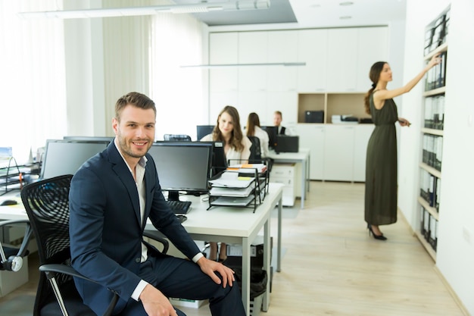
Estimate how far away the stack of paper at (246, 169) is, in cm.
277.6
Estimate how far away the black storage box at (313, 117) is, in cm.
793.8
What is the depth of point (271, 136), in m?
6.105
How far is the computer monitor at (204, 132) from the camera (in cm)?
586.3
